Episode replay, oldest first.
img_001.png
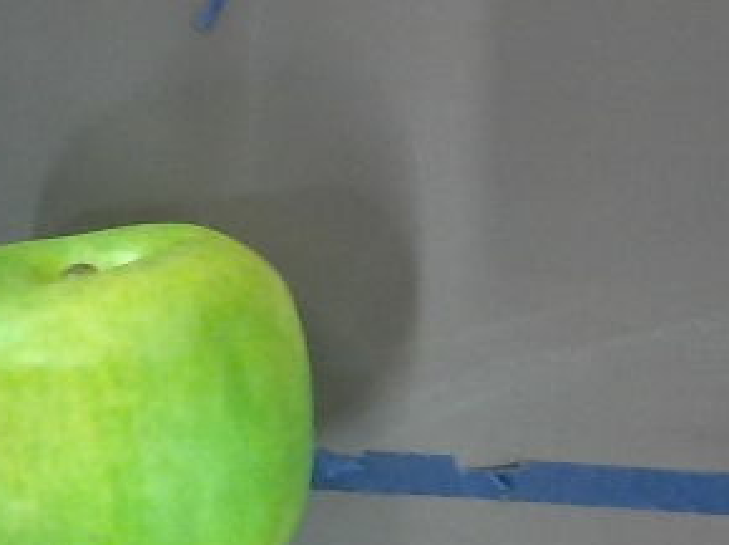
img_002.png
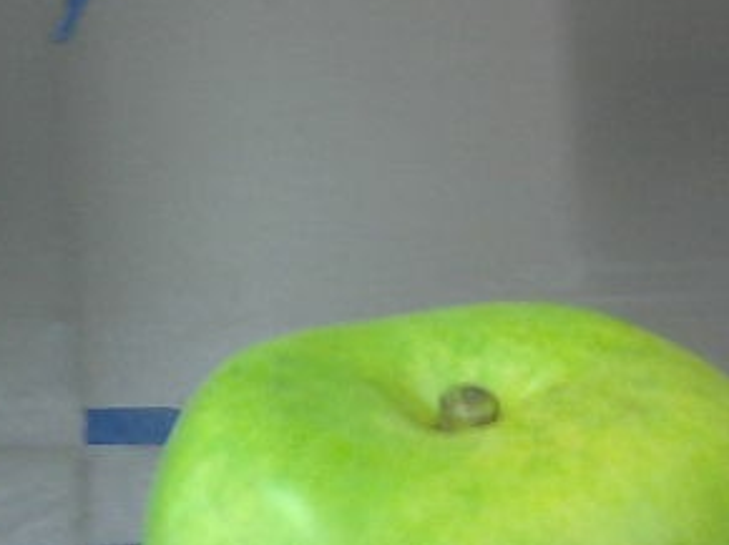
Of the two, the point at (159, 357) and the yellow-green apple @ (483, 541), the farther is the point at (159, 357).
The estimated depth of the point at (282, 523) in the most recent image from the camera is 13.7cm.
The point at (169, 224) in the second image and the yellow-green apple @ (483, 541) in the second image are 17.6cm apart.
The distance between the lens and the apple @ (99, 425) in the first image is 20.3cm.
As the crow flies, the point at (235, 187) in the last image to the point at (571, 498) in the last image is 16.9cm.
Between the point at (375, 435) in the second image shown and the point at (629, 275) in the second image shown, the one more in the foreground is the point at (375, 435) in the second image shown.
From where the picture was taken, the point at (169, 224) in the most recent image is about 29.3cm away.
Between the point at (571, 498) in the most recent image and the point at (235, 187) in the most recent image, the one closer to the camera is the point at (571, 498) in the most recent image.
